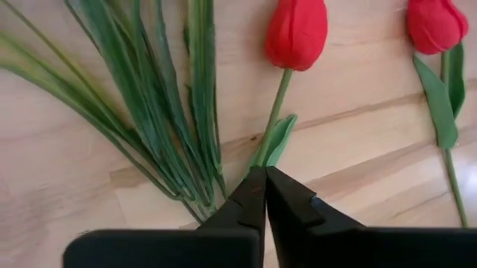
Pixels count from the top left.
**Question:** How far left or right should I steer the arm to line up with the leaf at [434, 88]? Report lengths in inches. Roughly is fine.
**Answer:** Right by 6 inches

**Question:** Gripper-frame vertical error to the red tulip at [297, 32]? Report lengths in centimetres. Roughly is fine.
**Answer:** Up by 6 centimetres

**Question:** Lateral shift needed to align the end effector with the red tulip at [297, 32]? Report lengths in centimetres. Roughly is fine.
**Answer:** Right by 2 centimetres

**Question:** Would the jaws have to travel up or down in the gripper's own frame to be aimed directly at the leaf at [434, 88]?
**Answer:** Up

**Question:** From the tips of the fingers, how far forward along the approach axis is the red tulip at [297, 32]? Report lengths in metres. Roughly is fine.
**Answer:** About 0.05 metres

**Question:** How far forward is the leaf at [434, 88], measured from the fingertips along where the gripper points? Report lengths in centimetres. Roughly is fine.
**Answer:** About 11 centimetres

